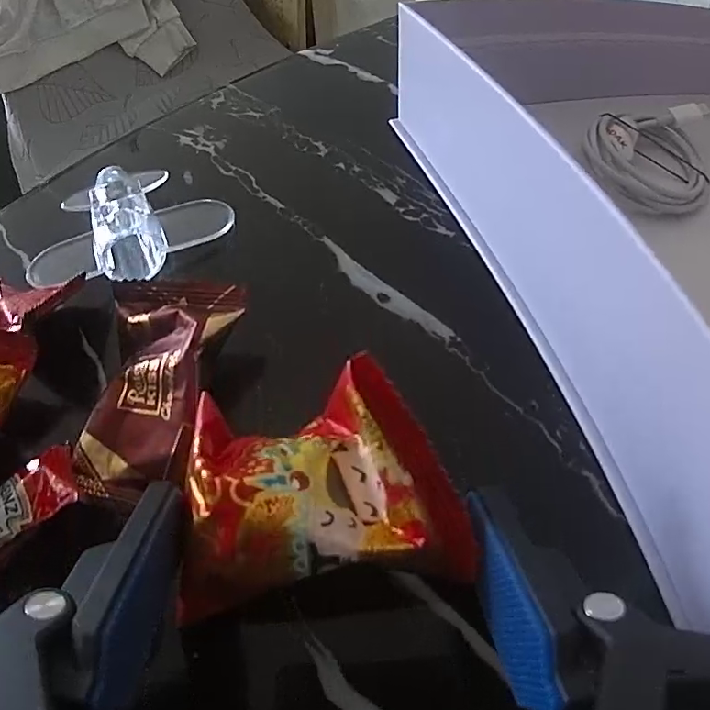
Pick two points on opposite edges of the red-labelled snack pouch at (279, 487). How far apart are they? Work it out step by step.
Actual span: about 5.0 cm
Edges: (188, 501), (439, 464)
Apparent span = sqrt((439 - 188)^2 + (501 - 464)^2) = 254 px
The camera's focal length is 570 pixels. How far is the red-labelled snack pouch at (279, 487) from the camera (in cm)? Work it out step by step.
Depth = focal length * actual span / apparent span = 570 * 5.0 / 254 = 11.2 cm
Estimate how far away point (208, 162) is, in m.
0.226
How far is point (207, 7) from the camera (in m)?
0.758
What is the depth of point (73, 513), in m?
0.139
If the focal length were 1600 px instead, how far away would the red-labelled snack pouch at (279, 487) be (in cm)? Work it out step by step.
Depth = focal length * actual span / apparent span = 1600 * 5.0 / 254 = 31.5 cm
